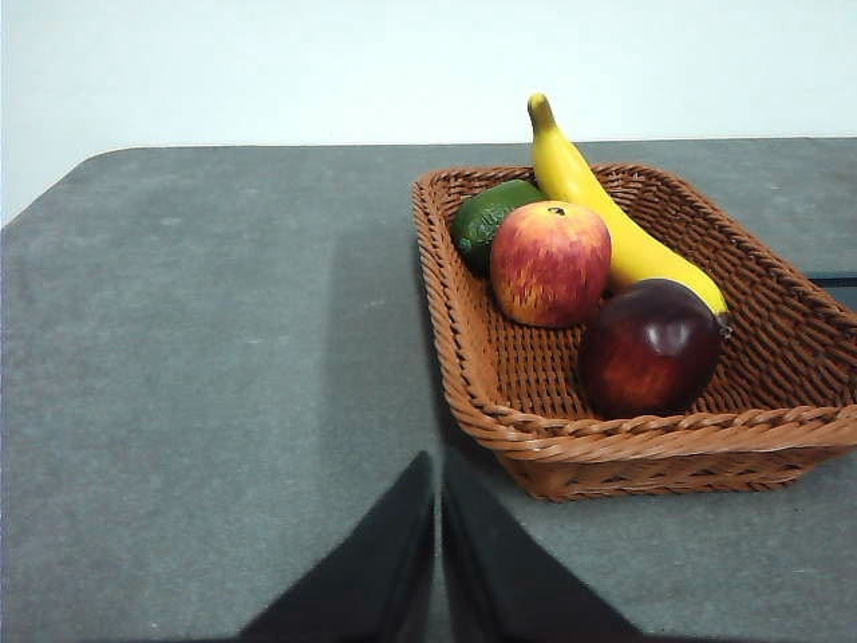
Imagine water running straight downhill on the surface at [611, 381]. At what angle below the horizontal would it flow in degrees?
87
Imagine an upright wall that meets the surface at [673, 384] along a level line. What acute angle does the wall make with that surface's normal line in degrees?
85
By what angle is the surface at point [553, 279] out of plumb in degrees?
3
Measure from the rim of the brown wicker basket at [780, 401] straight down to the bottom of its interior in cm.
5.4
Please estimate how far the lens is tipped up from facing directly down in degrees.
57
